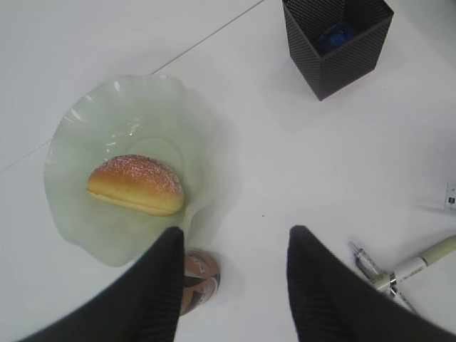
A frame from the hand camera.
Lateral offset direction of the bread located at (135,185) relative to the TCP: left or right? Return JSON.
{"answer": "left"}

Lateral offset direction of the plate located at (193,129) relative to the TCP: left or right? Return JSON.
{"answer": "left"}

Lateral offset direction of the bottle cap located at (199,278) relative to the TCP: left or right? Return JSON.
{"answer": "left"}

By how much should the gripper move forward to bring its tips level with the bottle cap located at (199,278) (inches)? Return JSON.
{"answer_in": 6.5}

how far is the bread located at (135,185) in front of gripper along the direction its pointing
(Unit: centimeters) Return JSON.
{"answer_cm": 24.0}

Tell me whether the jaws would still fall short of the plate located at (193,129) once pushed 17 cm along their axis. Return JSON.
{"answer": true}

